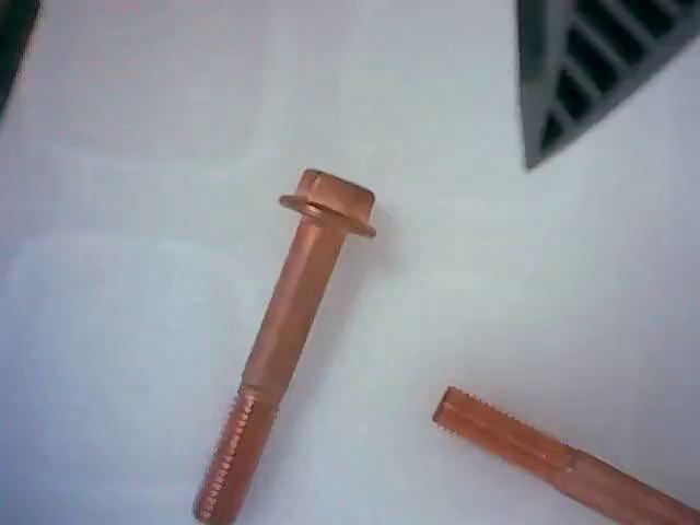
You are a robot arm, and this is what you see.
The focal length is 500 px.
The camera depth at the surface at (188, 83) is twenty-one centimetres.
From the lens, the surface at (385, 219) is about twenty-one centimetres away.
The segment joining the surface at (188, 83) and the surface at (385, 219) has a length of ten centimetres.
